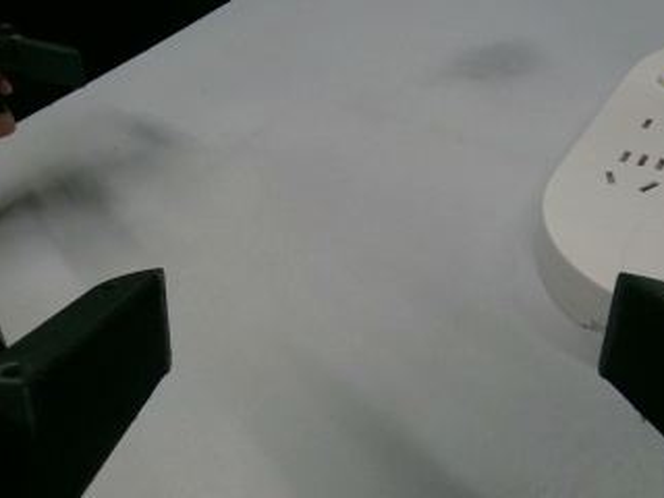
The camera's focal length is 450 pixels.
Work out whether pixel (x=146, y=318) or pixel (x=210, y=291) is the more distant one.
Answer:
Pixel (x=210, y=291)
Identify whichever of pixel (x=478, y=146) and pixel (x=206, y=407) lies farther from the camera.
Answer:
Pixel (x=478, y=146)
For this image, determine the depth of pixel (x=79, y=119).
Answer:
Around 45.1 cm
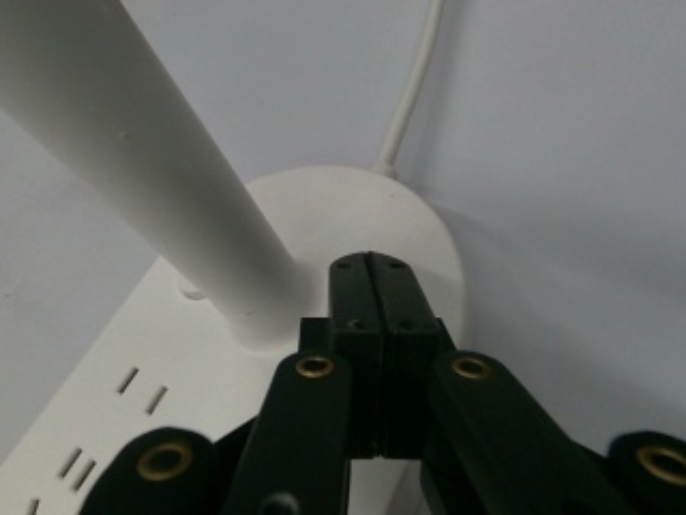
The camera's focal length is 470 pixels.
Work out whether pixel (x=586, y=290) or pixel (x=191, y=239) is the more distant one.
Answer:
Pixel (x=586, y=290)
Identify whichever of pixel (x=579, y=142) and pixel (x=198, y=46) lies farther from the camera.
Answer:
Pixel (x=198, y=46)
For this image, determine the depth of pixel (x=457, y=48).
Answer:
Around 19.8 cm
